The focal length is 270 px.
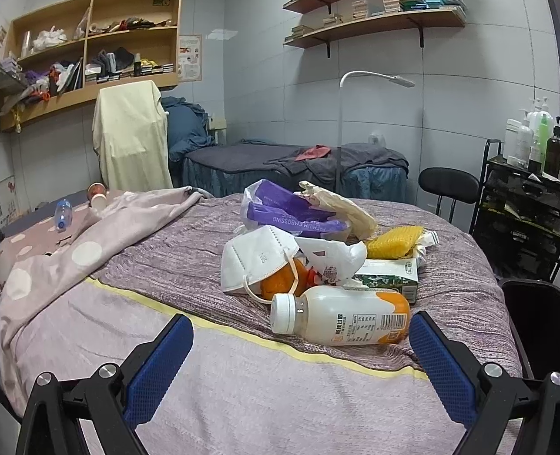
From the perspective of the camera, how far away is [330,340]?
22.9 cm

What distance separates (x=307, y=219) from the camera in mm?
359

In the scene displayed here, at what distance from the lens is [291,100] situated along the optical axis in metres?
1.93

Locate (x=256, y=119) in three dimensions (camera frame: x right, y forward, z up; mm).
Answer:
(-232, 2403, 1030)

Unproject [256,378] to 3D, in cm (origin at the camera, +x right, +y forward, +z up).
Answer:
(-2.1, 19.2, -12.2)

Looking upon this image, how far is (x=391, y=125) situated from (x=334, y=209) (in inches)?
48.77

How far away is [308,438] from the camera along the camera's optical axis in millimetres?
135

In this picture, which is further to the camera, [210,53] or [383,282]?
[210,53]

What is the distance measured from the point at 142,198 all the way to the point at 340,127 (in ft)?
4.31

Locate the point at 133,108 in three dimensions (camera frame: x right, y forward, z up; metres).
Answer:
(-0.901, 1.338, 0.723)

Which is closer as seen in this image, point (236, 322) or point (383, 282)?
point (236, 322)

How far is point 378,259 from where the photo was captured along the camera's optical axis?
336 millimetres

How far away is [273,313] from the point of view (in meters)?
0.24

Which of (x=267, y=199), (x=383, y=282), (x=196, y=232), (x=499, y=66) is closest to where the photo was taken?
(x=383, y=282)

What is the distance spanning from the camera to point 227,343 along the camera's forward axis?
0.772 feet

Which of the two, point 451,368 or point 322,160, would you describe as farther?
point 322,160

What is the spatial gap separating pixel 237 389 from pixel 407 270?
236mm

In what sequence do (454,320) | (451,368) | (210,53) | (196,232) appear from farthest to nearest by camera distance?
(210,53) → (196,232) → (454,320) → (451,368)

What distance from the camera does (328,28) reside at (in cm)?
122.4

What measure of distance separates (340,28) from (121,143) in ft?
4.63

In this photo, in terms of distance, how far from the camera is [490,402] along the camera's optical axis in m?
0.04

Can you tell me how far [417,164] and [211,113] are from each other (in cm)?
235.4

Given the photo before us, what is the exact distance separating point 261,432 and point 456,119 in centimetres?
138.9
